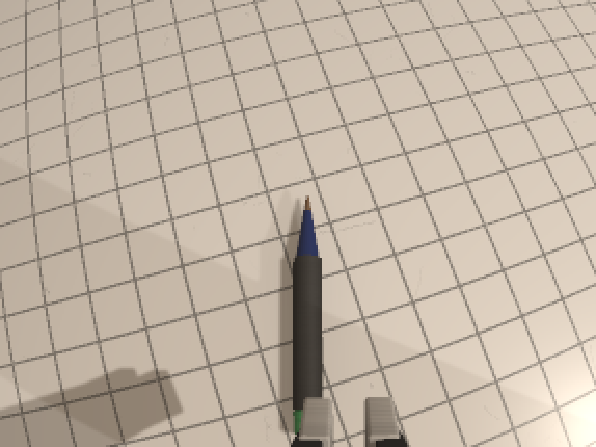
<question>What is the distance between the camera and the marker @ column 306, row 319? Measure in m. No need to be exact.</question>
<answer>roughly 0.24 m</answer>
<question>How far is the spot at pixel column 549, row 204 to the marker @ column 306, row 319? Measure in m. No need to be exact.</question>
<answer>roughly 0.14 m</answer>
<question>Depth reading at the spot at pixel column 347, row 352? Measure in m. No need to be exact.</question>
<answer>roughly 0.24 m</answer>
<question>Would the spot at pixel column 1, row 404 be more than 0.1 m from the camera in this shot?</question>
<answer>yes</answer>
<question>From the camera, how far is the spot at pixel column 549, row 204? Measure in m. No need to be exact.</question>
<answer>roughly 0.27 m</answer>
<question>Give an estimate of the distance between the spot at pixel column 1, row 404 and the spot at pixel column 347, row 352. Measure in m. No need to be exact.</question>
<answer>roughly 0.17 m</answer>
